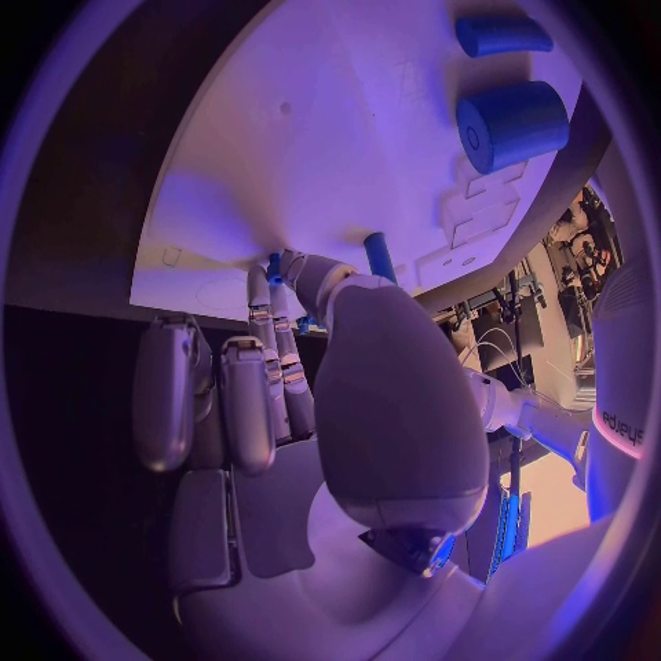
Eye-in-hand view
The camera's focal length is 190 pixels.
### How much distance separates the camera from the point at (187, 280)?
Somewhere near 12.7 centimetres.

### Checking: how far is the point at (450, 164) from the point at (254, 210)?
Around 12.7 centimetres, point to point.

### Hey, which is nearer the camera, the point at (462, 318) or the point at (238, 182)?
I'd say the point at (238, 182).

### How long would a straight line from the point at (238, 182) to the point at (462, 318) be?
Around 154.6 centimetres.

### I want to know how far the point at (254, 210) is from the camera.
9.5 centimetres, roughly.

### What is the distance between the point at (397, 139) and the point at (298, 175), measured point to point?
Estimated: 5.5 centimetres.

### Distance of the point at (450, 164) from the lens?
Roughly 8.6 centimetres.

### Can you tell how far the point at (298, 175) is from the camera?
About 8.4 centimetres from the camera.

